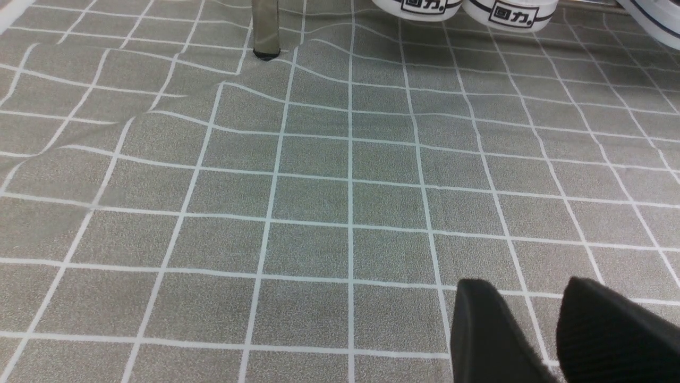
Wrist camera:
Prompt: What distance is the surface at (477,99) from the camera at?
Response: Approximately 39.5 cm.

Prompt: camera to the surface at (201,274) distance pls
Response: Roughly 24.0 cm.

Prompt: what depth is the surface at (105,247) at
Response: It's about 24.4 cm away.

